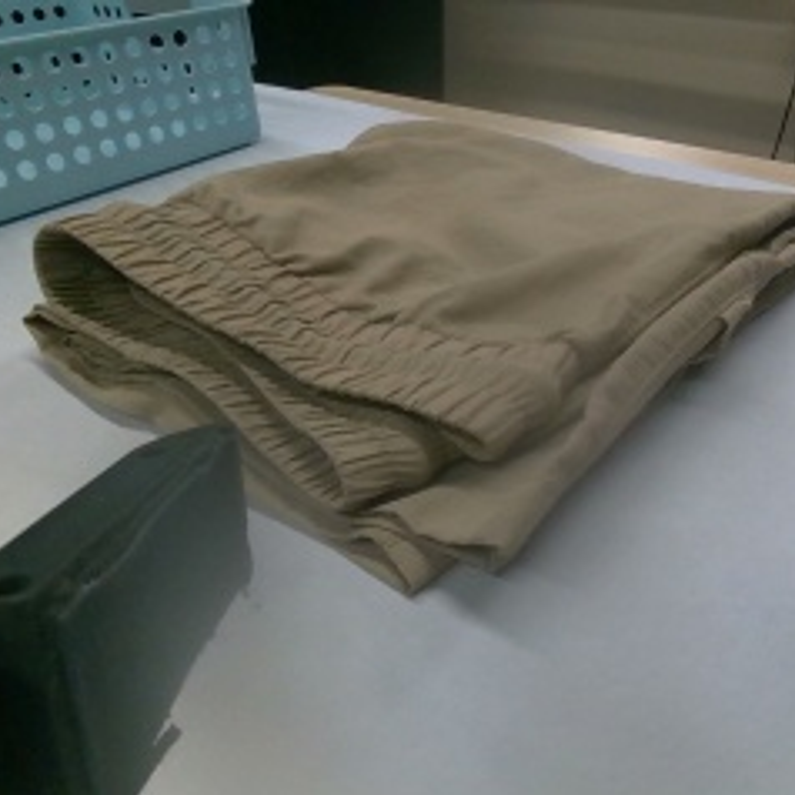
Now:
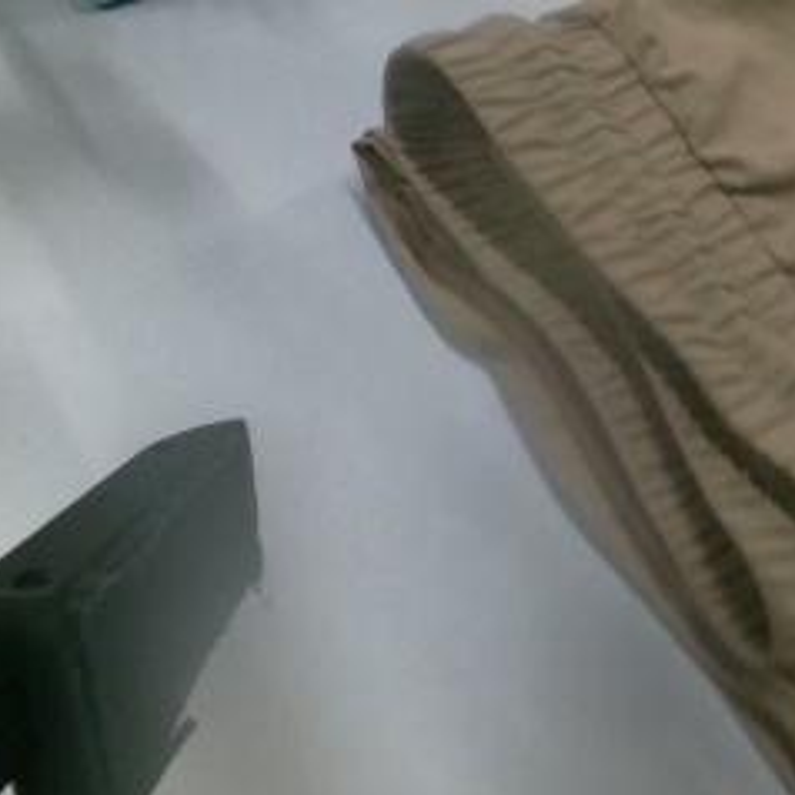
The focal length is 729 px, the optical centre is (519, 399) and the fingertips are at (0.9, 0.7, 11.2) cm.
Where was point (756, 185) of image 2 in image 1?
[317, 268]
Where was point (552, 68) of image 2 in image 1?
[153, 222]
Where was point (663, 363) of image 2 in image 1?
[253, 361]
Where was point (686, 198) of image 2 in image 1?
[265, 279]
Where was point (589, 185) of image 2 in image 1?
[188, 279]
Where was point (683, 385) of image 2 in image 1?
[266, 369]
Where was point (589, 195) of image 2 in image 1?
[188, 283]
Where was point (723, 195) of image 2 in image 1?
[294, 277]
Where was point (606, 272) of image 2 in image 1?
[201, 319]
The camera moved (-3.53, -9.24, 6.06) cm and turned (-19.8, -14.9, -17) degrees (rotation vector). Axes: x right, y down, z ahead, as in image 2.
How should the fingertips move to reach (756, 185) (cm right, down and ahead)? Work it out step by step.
In image 1: (317, 268)
Lens distortion: small
Corrected for the turn = (317, 268) rotated by (19.8, 14.9, 17) degrees = (588, -43)
Parallax in y = -43 - 185 = -228 px
Pixels from centre = -43 - 399 = -442 px
Depth = (focal length * move down - pixels from centre * move ahead) / parallax = (729 * (-9.24) - (-442) * 6.06) / (-228) = (-6735.96 - (-2678.52)) / (-228) = -4057.44 / (-228) = 17.8 cm
Right of the camera = (x - centre x) * depth / focal length = (756 - 519) * 17.8 / 729 = 5.8 cm
Down from the camera = (y - centre y) * depth / focal length = (185 - 399) * 17.8 / 729 = -5.2 cm
Offset = (right, down, depth) - fingertips = (5.8, -5.2, 17.8) - (0.9, 0.7, 11.2) = (4.9, -5.9, 6.6) cm
Between the fingers? no
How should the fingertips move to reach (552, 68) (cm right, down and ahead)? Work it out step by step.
In image 1: (153, 222)
Lens distortion: small
Corrected for the turn = (153, 222) rotated by (19.8, 14.9, 17) degrees = (434, -136)
Parallax in y = -136 - 68 = -204 px
Pixels from centre = -136 - 399 = -535 px
Depth = (focal length * move down - pixels from centre * move ahead) / parallax = (729 * (-9.24) - (-535) * 6.06) / (-204) = (-6735.96 - (-3242.1)) / (-204) = -3493.86 / (-204) = 17.1 cm
Right of the camera = (x - centre x) * depth / focal length = (552 - 519) * 17.1 / 729 = 0.8 cm
Down from the camera = (y - centre y) * depth / focal length = (68 - 399) * 17.1 / 729 = -7.8 cm
Offset = (right, down, depth) - fingertips = (0.8, -7.8, 17.1) - (0.9, 0.7, 11.2) = (-0.1, -8.5, 5.9) cm
Between the fingers? no
